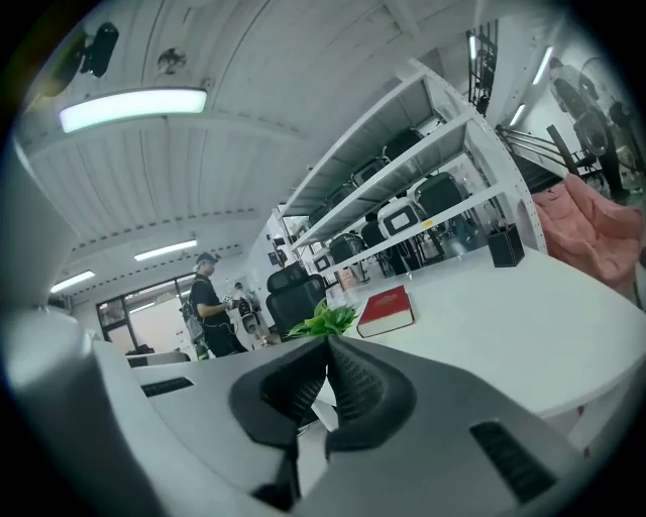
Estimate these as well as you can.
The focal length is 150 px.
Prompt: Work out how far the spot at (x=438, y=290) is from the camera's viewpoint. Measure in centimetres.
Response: 51.5 cm.

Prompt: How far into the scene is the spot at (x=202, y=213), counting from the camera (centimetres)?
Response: 238.3 cm.

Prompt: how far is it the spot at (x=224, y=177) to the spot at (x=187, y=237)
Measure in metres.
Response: 1.976 m.

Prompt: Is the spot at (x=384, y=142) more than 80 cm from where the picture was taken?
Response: Yes.

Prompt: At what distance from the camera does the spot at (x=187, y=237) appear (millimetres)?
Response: 2770 mm.

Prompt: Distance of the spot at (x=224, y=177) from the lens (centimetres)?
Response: 193.9 cm.

